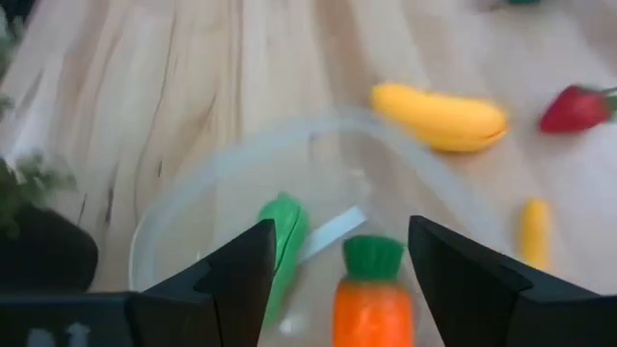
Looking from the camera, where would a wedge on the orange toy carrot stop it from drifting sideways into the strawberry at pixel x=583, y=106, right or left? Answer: right
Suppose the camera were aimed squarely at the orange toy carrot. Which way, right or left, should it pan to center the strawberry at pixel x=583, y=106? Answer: right
